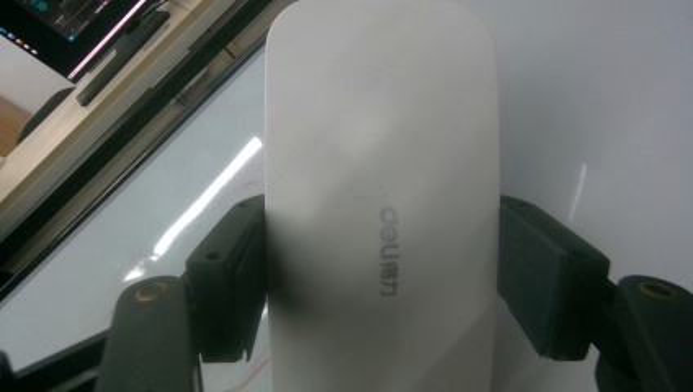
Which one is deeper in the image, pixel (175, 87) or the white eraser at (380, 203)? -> pixel (175, 87)
